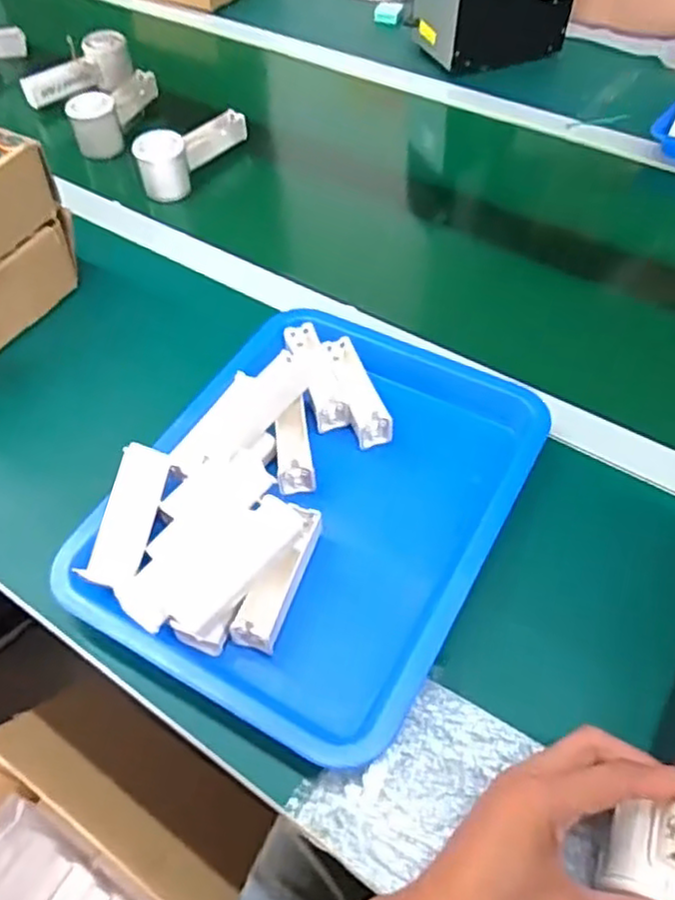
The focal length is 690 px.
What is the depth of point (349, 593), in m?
0.492
